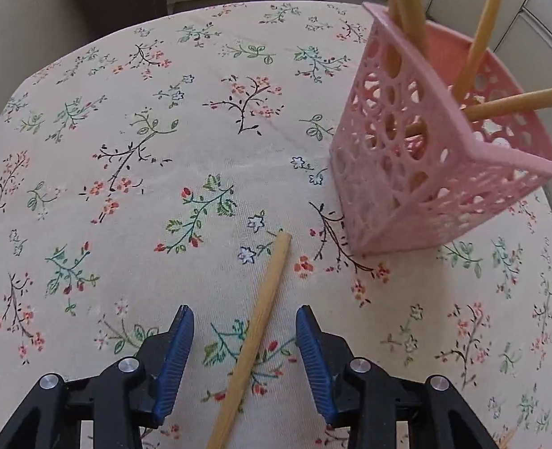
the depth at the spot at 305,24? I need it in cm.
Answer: It's about 21.1cm away.
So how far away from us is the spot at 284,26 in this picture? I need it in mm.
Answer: It's 207mm away.
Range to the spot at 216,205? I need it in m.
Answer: Depth: 0.146m.
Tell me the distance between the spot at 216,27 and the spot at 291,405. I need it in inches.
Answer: Best guess: 11.3in.
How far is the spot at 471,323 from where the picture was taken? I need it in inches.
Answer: Somewhere near 5.4in.
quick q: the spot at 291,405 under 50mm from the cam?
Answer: No.
